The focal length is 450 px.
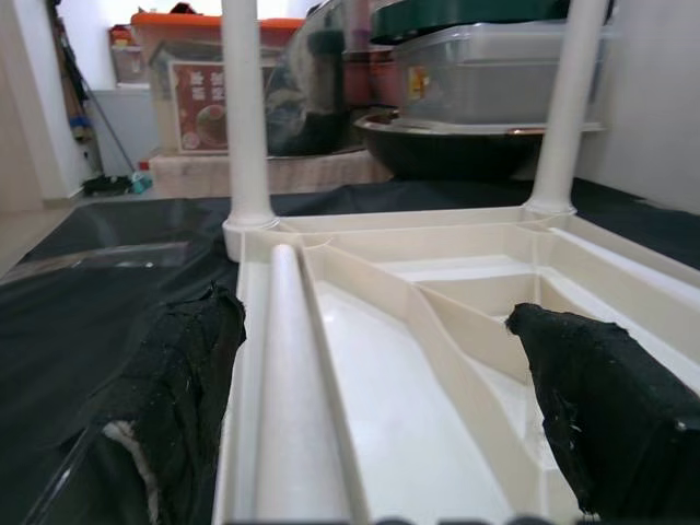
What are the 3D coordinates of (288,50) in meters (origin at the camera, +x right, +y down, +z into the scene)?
(-0.129, -0.428, 0.889)

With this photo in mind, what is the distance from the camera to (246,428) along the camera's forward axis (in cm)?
20.9

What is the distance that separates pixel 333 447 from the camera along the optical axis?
0.183 m

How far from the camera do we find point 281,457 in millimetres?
171

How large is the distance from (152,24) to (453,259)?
30.75 inches

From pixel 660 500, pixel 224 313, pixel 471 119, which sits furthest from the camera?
pixel 471 119

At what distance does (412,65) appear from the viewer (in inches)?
29.58

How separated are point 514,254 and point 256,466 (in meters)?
0.339

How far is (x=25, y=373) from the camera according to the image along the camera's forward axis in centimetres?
25.9

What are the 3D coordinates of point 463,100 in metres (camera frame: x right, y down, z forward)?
(0.162, -0.239, 0.645)

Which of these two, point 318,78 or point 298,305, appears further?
point 318,78

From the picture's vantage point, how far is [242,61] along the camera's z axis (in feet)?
1.176

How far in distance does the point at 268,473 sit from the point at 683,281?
346 mm

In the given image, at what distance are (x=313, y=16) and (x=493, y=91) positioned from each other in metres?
0.451

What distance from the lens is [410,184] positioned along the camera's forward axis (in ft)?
2.189

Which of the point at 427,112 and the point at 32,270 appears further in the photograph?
the point at 427,112

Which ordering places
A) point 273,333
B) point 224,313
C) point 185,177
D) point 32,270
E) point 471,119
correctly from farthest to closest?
point 185,177, point 471,119, point 32,270, point 273,333, point 224,313

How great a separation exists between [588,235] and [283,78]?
2.280 ft

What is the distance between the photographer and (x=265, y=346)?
0.248 metres

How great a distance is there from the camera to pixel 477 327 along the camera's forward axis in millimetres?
280

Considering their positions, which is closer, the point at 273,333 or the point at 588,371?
the point at 588,371

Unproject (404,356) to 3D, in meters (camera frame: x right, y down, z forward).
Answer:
(0.033, 0.059, 0.281)

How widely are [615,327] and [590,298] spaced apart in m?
0.323
